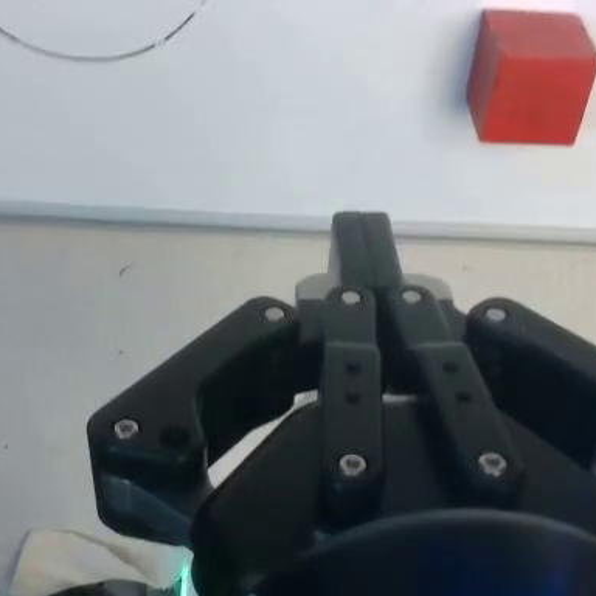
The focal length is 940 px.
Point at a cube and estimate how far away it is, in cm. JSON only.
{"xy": [534, 65], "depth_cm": 46.0}
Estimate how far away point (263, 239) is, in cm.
60.7
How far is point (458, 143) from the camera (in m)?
0.55
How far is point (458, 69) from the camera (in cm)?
51.4
